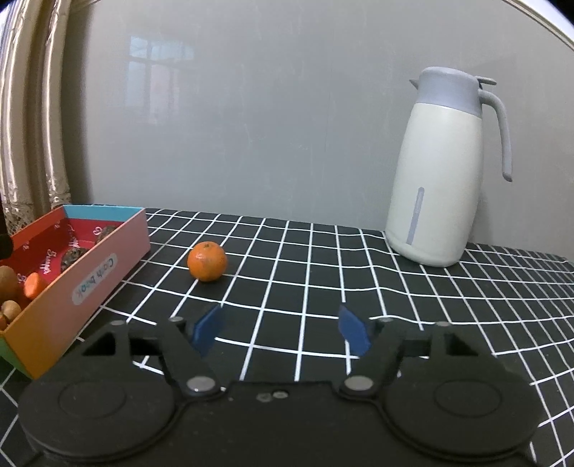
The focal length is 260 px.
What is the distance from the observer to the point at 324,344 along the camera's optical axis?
8.10 inches

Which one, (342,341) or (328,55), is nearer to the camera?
(342,341)

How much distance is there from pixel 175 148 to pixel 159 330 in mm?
449

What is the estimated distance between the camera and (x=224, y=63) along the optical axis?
372 millimetres

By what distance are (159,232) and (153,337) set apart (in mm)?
324

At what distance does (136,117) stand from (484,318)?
0.644m

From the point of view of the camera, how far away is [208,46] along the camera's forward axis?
0.361 m

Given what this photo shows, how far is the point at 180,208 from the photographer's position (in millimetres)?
497

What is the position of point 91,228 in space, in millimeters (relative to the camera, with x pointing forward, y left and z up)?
(314, 272, 21)

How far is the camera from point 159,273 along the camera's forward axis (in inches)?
10.93

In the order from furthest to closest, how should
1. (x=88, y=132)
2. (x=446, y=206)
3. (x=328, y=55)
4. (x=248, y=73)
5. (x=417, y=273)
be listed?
(x=88, y=132) > (x=248, y=73) > (x=328, y=55) > (x=417, y=273) > (x=446, y=206)

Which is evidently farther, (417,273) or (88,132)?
(88,132)

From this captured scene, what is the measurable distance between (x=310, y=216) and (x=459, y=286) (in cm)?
26.9

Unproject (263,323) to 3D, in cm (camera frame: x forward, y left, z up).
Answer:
(22.4, 1.5, -7.0)

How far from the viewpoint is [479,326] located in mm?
214

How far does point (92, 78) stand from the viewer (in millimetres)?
402

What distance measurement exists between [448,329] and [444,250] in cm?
27.6

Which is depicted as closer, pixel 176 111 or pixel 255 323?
pixel 255 323

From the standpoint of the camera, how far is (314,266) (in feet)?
1.028

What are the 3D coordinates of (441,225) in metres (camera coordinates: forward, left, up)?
(0.292, -0.200, 0.022)

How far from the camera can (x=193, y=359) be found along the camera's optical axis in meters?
0.066

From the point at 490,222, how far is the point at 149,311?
1.853 ft

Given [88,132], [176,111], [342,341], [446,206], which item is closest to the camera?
[342,341]
